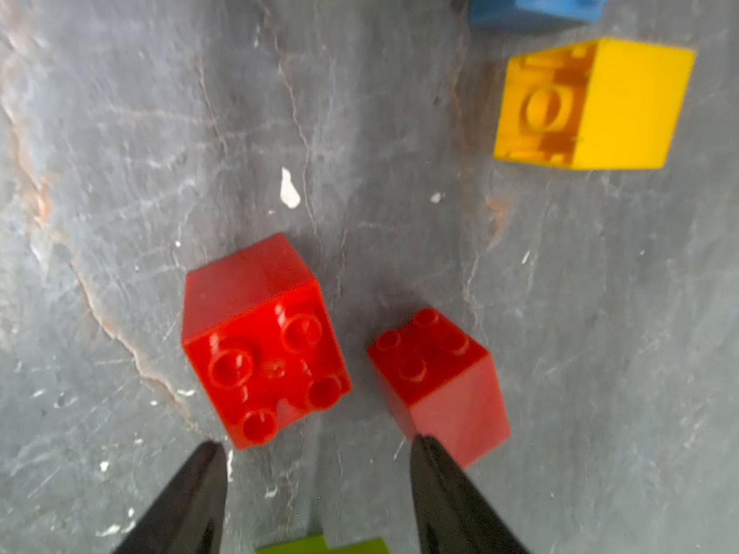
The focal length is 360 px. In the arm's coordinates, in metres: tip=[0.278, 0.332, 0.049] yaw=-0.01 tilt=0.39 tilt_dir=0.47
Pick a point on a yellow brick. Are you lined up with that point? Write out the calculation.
Yellow brick: at (592, 105)
Spot straight below the gripper: (284, 369)
Offset right in the image ≈ 0.078 m
Offset up in the image ≈ 0.083 m
Image right, in the arm's axes = (cos(yaw), sin(yaw)) = (cos(-0.01), sin(-0.01)) = (1.000, -0.010)
Image up, in the arm's axes = (-sin(yaw), cos(yaw)) = (0.010, 1.000)
Move = offset right · image right + offset up · image up = 0.078 · (1.000, -0.010) + 0.083 · (0.010, 1.000) = (0.079, 0.082) m
Target = tip + move = (0.278, 0.332) + (0.079, 0.082) = (0.357, 0.414) m
Length of the move = √(0.079² + 0.082²) = 0.114 m
Lined up (within 0.02 m)? 0.114 ≥ 0.02, so no
